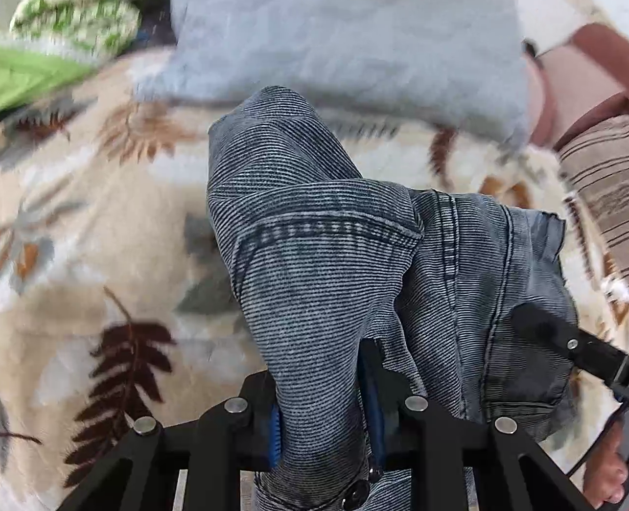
[INFO] sensor-to-grey quilted pillow located at (347, 32) distance: 31.1 centimeters
[INFO] distance camera to pixel (185, 405): 15.8 centimeters
[INFO] the grey-blue denim pants located at (322, 286) depth from viewpoint: 9.5 centimeters
[INFO] camera depth of pixel (270, 476): 8.3 centimeters
[INFO] distance from camera to pixel (147, 79): 31.1 centimeters
[INFO] pixel (171, 151) observed depth: 27.3 centimeters
[INFO] farther object (pixel (520, 379) | pixel (240, 168)): pixel (520, 379)
[INFO] pixel (75, 380) depth: 13.9 centimeters
